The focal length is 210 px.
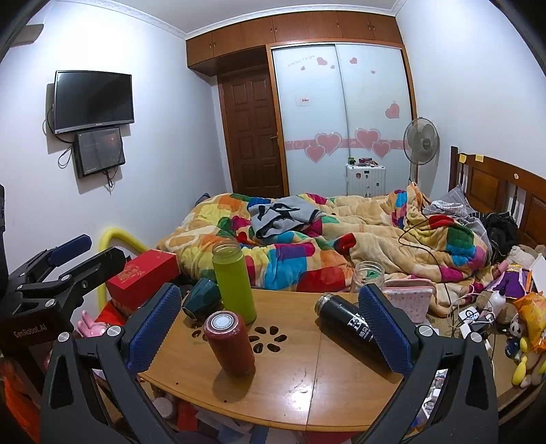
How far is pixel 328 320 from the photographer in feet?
1.200

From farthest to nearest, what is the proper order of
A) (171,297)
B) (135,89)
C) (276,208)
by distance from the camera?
(135,89) > (276,208) > (171,297)

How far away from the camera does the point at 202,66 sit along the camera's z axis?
2014 millimetres

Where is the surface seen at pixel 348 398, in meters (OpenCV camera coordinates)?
(0.128, 0.271, 0.233)

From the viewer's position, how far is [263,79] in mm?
2414

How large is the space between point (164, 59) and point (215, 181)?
1.799m

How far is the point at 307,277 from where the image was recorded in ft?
2.213

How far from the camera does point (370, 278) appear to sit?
1.173 ft

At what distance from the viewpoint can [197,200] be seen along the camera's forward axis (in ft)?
7.683

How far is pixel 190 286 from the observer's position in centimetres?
76.6

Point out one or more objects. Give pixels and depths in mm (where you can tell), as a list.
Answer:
- pink pouch (409, 297): 490 mm
- clear glass jar (367, 277)

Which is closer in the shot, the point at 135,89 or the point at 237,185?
the point at 135,89

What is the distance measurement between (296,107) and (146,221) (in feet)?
6.148

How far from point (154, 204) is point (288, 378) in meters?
1.797

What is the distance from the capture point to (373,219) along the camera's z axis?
99.6 centimetres

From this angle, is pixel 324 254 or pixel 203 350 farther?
pixel 324 254

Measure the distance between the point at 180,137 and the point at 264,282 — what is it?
197.5 cm

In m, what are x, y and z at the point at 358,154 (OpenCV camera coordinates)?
(0.979, -0.777, 2.042)
